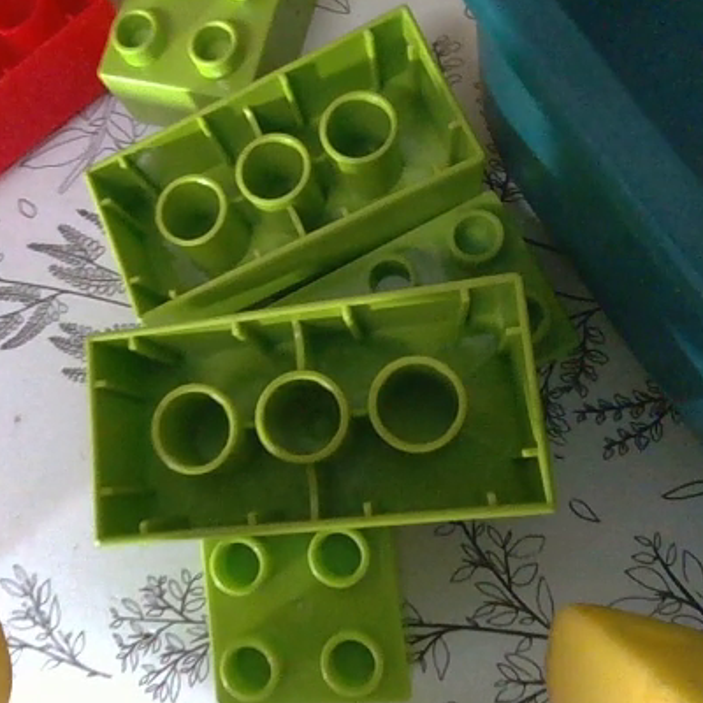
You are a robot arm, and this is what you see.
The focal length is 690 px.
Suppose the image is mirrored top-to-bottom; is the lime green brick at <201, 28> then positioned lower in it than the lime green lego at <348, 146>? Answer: Yes
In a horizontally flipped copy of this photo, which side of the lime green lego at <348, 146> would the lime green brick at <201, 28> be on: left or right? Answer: Right
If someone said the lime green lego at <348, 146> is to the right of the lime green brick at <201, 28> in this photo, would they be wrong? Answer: No
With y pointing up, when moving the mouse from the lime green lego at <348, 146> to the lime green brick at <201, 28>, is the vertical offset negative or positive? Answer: Positive
